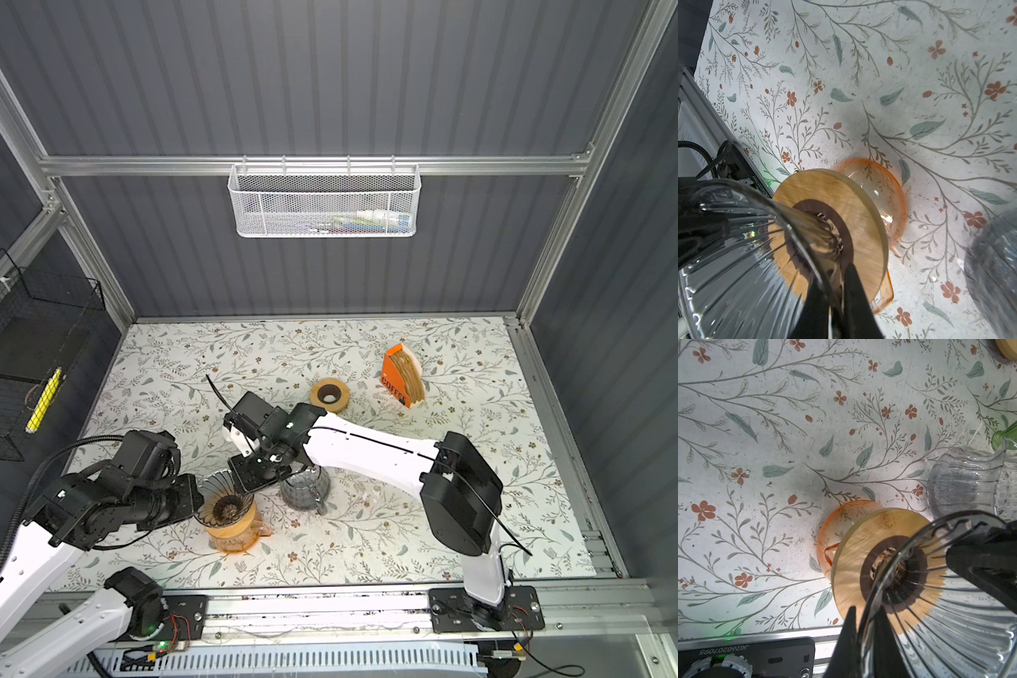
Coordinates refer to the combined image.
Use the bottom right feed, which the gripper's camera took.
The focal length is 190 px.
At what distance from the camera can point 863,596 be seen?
0.470 ft

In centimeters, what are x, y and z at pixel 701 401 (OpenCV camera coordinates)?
(-13.5, -9.3, 19.1)

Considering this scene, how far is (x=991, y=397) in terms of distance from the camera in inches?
10.48

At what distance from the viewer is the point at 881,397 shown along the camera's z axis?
22.9 centimetres

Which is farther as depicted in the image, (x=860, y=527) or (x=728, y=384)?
(x=728, y=384)

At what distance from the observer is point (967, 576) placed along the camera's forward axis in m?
0.110

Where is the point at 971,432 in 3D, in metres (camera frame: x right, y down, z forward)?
(0.183, -0.104, 0.265)

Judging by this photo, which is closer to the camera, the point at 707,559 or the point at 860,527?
the point at 860,527

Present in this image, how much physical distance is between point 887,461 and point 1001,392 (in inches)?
8.49

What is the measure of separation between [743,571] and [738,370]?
0.190m

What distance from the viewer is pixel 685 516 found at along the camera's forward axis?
20.0 cm

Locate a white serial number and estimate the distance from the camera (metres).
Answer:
(723, 651), 0.221 metres

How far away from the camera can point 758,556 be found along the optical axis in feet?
0.720

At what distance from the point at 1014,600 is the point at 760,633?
0.249 metres

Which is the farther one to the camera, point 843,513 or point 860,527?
point 843,513

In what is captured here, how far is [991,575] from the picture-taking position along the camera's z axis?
10.6 centimetres

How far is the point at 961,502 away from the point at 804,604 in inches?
8.60

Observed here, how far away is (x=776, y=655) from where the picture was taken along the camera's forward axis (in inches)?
8.99
